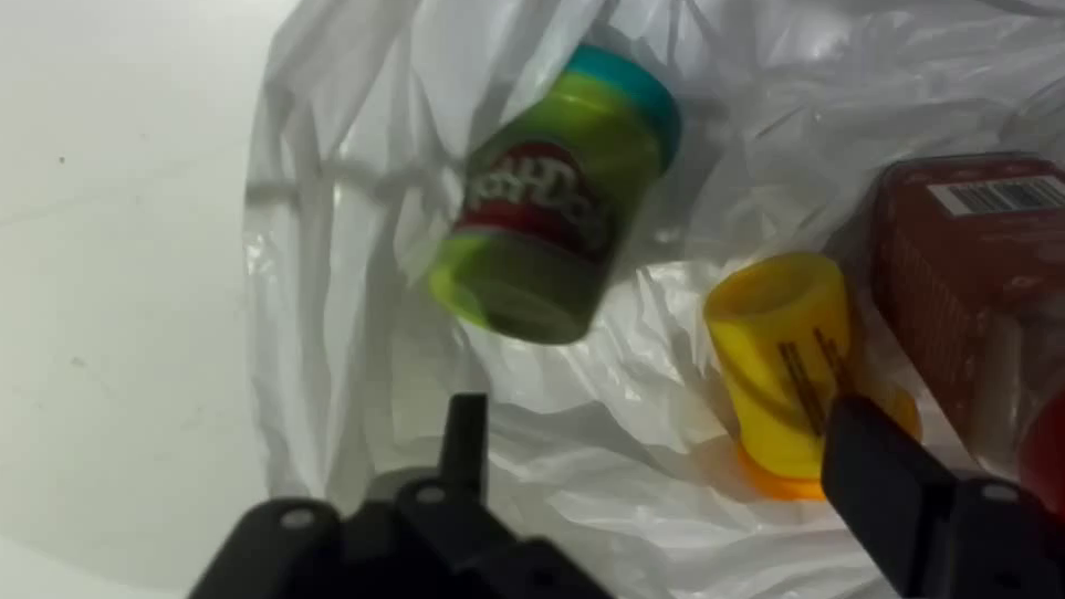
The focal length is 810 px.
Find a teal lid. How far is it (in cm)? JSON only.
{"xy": [634, 85], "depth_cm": 19.6}
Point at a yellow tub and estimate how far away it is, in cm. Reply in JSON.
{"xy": [785, 364], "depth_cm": 20.8}
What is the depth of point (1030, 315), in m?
0.156
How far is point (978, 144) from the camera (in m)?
0.209
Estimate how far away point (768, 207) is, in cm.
22.0
